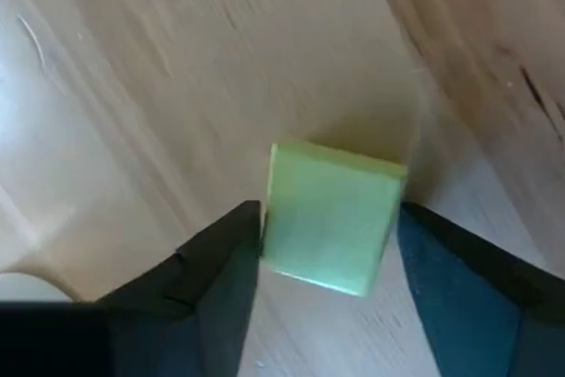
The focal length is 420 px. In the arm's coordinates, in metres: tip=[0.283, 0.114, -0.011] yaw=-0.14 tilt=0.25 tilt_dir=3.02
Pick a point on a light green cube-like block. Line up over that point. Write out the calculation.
Light green cube-like block: at (336, 189)
Spot straight below the gripper: (338, 222)
Gap right in the image ≈ 0.001 m
Gap up in the image ≈ 0.015 m
Image right, in the arm's axes = (cos(yaw), sin(yaw)) = (cos(-0.14), sin(-0.14)) = (0.990, -0.140)
Image up, in the arm's axes = (-sin(yaw), cos(yaw)) = (0.140, 0.990)
Move = gap right × image right + gap up × image up = 0.001 × (0.990, -0.140) + 0.015 × (0.140, 0.990) = (0.003, 0.015) m
Goal = tip + move = (0.283, 0.114) + (0.003, 0.015) = (0.286, 0.129) m
Length of the move = √(0.003² + 0.015²) = 0.015 m
Lined up before the move (within 0.02 m)? 0.015 < 0.02, so yes
